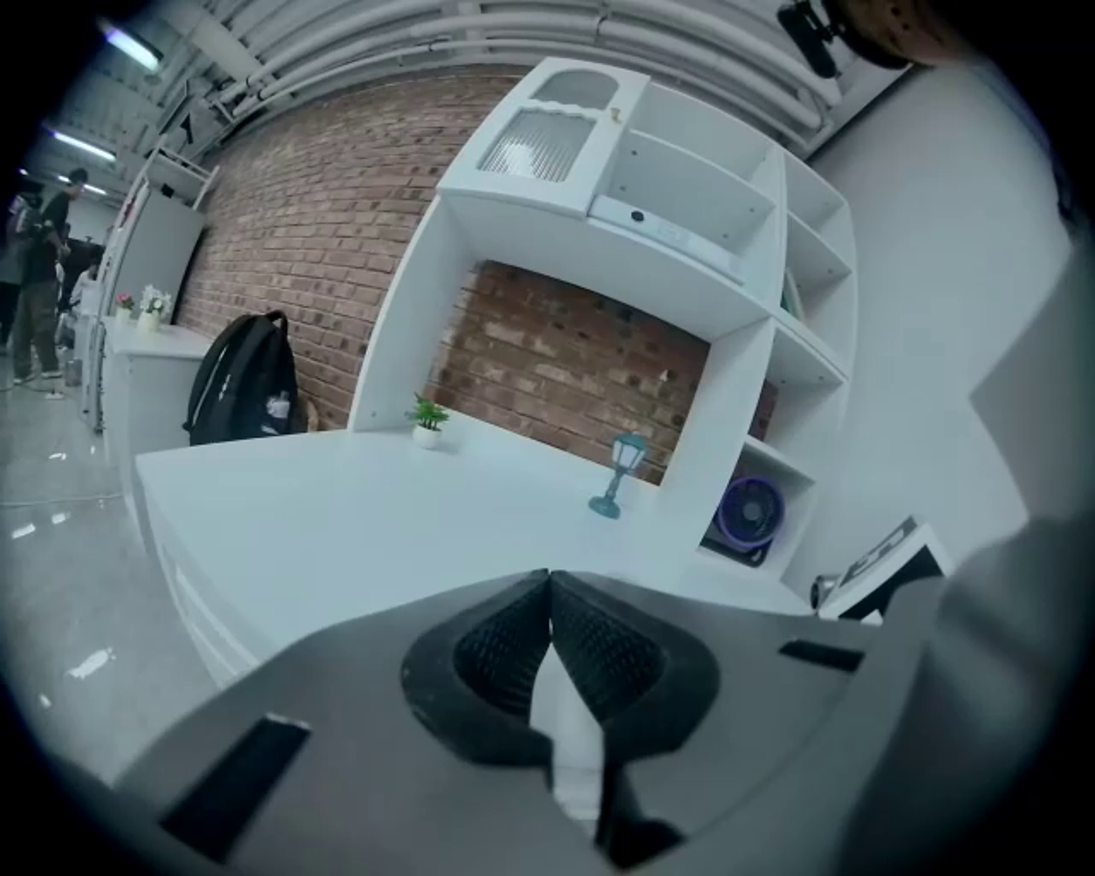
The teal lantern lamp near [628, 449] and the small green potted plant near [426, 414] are 423 mm apart.
